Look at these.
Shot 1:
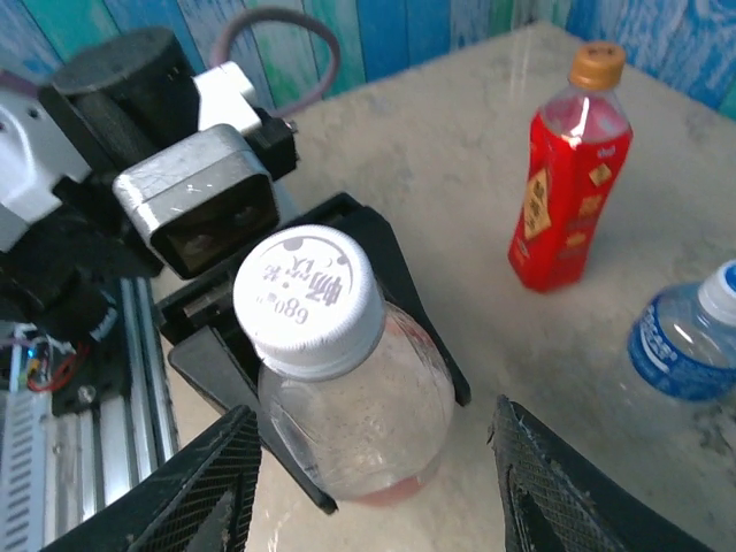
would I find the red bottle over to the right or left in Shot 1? right
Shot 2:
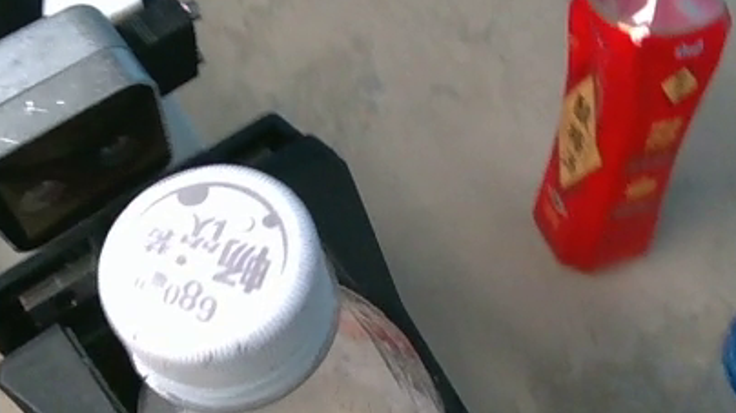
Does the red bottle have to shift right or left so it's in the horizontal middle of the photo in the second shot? left
